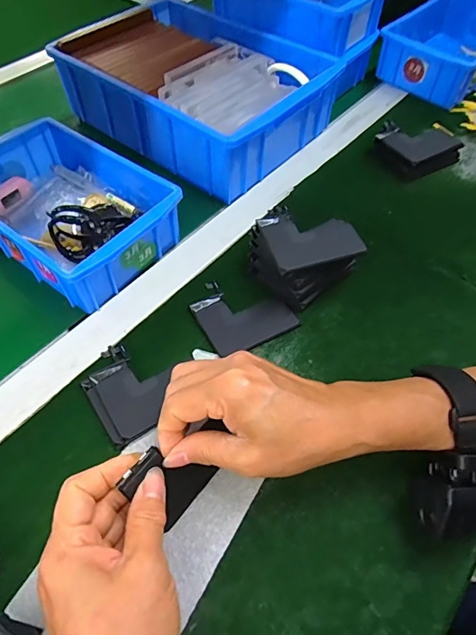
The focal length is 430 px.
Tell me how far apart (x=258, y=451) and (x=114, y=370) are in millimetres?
152

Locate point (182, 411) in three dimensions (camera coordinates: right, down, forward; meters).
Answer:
(-0.032, 0.054, 0.249)

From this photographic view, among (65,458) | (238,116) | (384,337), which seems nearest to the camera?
(65,458)

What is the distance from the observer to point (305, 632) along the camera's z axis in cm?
25.3

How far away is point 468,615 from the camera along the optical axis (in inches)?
16.03

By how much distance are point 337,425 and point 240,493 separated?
0.095 metres

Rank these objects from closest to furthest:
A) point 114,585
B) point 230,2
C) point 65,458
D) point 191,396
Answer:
1. point 114,585
2. point 191,396
3. point 65,458
4. point 230,2

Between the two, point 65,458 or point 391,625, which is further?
point 65,458

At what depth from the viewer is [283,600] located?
0.860 feet

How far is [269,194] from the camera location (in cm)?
47.5

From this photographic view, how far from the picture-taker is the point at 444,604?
262 millimetres

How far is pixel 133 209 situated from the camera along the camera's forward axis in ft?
1.425

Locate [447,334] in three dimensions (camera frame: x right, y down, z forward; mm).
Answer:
(180, 14, 373)

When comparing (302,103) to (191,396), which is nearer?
(191,396)

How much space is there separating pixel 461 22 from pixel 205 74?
464mm

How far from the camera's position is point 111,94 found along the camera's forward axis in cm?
47.7

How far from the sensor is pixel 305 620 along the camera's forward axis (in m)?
0.257

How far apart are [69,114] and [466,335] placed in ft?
1.798

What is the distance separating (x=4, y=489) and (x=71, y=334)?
12.9 cm

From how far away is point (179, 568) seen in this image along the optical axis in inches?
10.72

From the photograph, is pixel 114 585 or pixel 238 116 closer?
pixel 114 585

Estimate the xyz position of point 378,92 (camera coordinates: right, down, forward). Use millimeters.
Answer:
(198, -317, 609)

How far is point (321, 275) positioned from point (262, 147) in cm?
16.0
